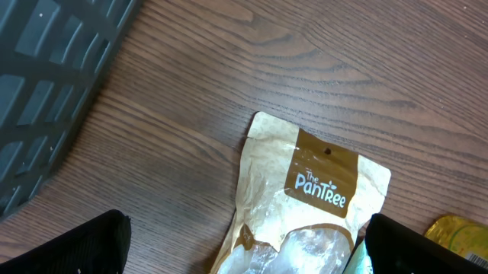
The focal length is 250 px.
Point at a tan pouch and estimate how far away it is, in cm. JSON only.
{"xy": [313, 187], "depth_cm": 21.6}
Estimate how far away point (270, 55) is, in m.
0.233
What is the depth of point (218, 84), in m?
0.230
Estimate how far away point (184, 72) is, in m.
0.227
